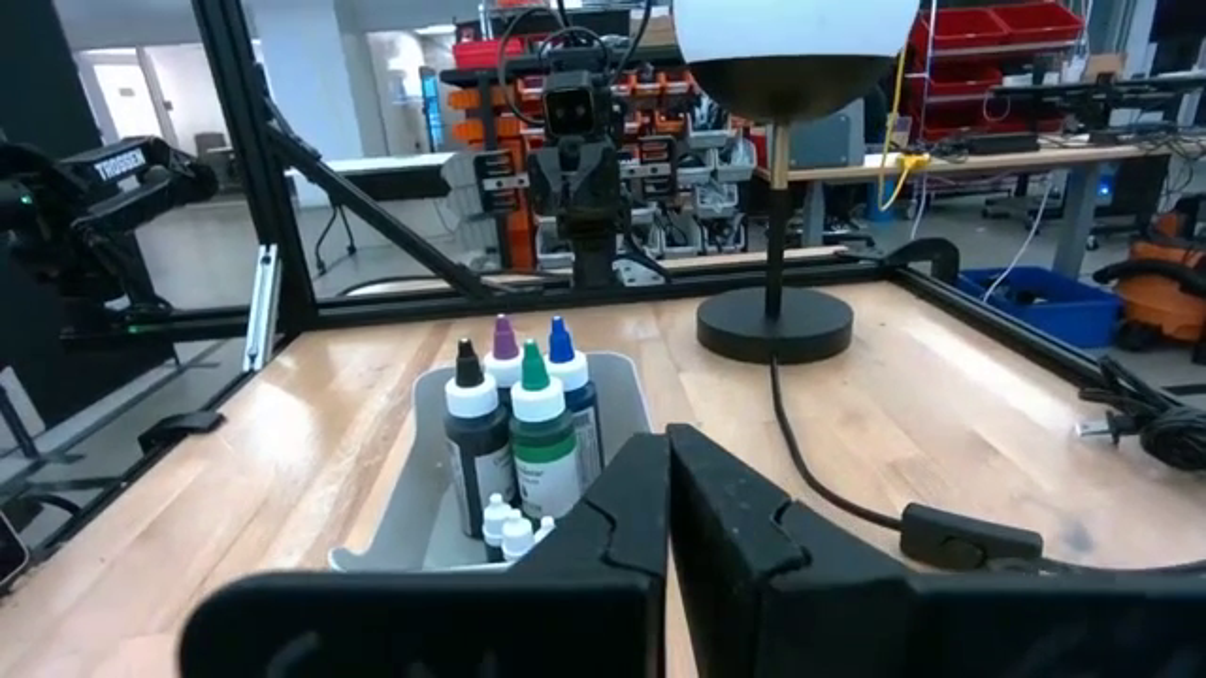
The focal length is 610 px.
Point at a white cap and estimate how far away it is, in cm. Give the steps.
Position in the image: (537, 405)
Opposite edges: (514, 405), (564, 396)
Apparent size = sqrt((564 - 514)^2 + (405 - 396)^2) = 51 px
Real size ≈ 2.6 cm
Distance from the camera = focal length * real size / apparent size = 610 * 2.6 / 51 = 31.1 cm
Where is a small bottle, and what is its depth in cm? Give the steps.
Position in the image: (475, 420)
Opposite edges: (446, 441), (508, 434)
Apparent size = sqrt((508 - 446)^2 + (441 - 434)^2) = 62 px
Real size ≈ 3.4 cm
Distance from the camera = focal length * real size / apparent size = 610 * 3.4 / 62 = 33.5 cm
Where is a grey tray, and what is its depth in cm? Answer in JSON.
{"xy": [421, 543], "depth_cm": 34.2}
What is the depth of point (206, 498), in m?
0.42
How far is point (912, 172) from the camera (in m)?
2.16
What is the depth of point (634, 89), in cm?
214.7
